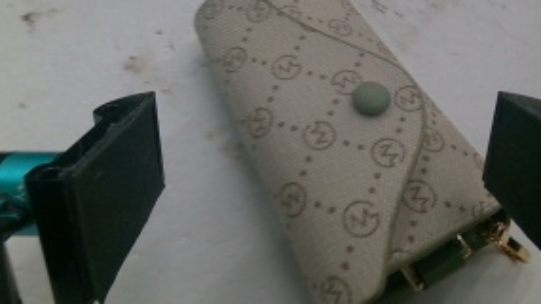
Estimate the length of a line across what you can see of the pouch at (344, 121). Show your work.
Actual span ≈ 5.2 cm
Edges: (252, 163), (420, 88)
Span in the image = sqrt((420 - 252)^2 + (163 - 88)^2) = 184 px
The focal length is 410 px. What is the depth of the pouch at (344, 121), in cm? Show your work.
Depth = focal length * actual span / span in the image = 410 * 5.2 / 184 = 11.6 cm
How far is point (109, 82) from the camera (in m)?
0.150
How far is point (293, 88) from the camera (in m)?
0.119
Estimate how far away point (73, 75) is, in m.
0.150
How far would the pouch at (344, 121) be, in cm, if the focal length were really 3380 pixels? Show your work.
Depth = focal length * actual span / span in the image = 3380 * 5.2 / 184 = 95.5 cm
